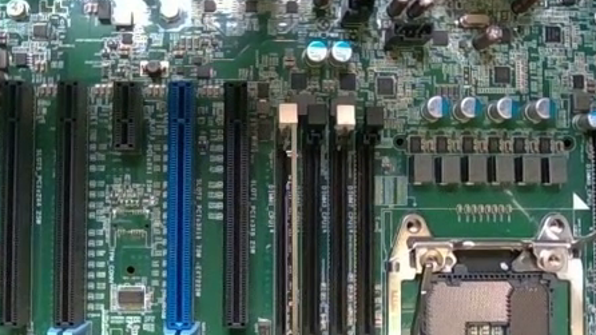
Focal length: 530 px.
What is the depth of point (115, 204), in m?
0.200
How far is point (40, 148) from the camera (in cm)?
19.9
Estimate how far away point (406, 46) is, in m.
0.205
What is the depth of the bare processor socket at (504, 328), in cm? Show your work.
Actual size ≈ 7.5 cm
Opposite edges: (390, 328), (581, 328)
Size in pixels = 581 - 390 = 191 px
Distance from the camera = focal length · actual size / size in pixels = 530 · 7.5 / 191 = 20.8 cm
